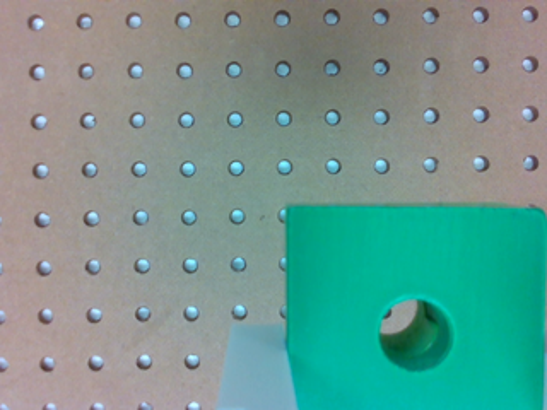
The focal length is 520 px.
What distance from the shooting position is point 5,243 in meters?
0.276

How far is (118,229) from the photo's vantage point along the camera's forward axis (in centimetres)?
27.5

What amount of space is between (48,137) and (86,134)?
19 millimetres

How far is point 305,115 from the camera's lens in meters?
0.271

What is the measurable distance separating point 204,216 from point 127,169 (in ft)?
0.153

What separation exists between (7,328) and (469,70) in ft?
0.900

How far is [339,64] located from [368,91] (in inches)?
0.81

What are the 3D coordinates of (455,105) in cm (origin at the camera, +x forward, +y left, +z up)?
(27.1, -9.3, 5.1)

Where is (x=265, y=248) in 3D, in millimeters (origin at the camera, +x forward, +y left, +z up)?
(274, 5, -23)

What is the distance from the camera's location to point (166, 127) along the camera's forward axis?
27.2 centimetres

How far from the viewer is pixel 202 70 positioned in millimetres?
271

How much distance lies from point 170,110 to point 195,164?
0.102 feet

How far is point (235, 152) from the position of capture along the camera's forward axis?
10.72 inches

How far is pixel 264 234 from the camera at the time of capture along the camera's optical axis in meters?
0.274

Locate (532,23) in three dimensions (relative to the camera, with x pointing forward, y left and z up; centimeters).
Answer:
(26.9, -13.1, 9.2)

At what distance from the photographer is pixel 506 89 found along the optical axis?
0.270m

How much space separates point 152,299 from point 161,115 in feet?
0.317

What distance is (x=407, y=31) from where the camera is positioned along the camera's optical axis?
269 millimetres
